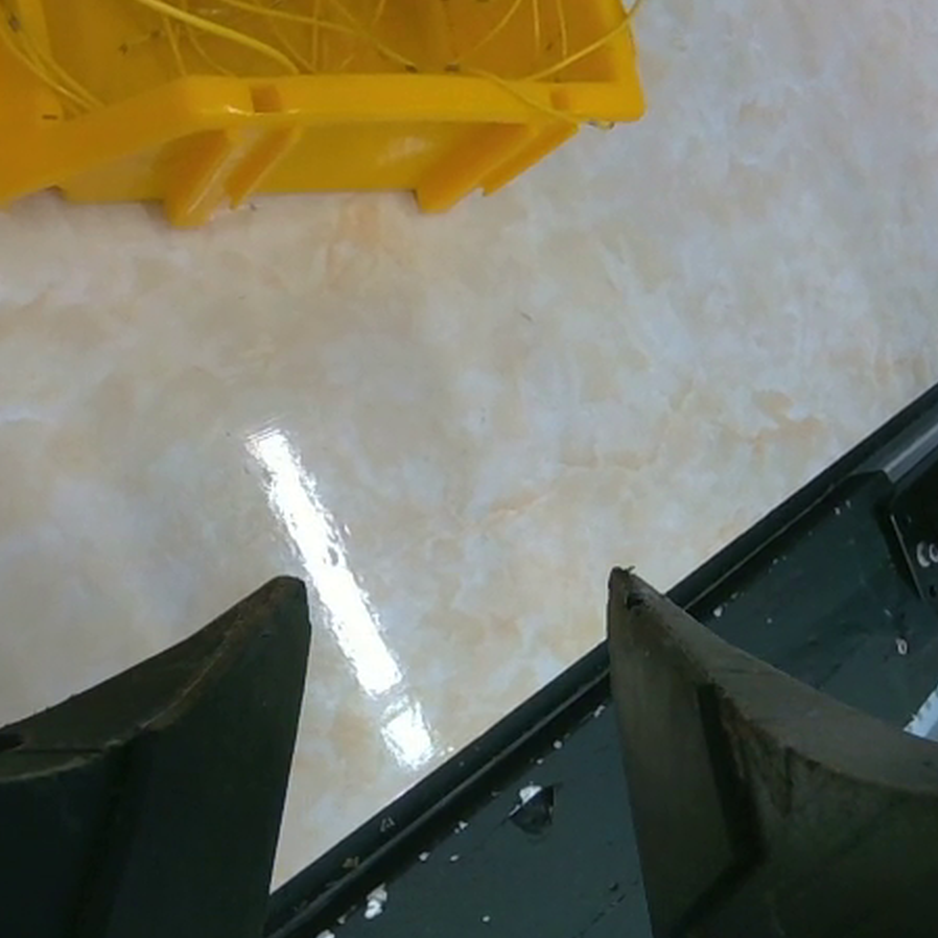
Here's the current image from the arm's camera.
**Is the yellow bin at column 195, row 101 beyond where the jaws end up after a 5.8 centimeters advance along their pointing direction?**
Yep

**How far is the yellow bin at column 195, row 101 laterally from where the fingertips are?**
5.6 centimeters to the left

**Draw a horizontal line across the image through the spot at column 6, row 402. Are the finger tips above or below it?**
Below

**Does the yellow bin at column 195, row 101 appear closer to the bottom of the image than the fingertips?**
Nope

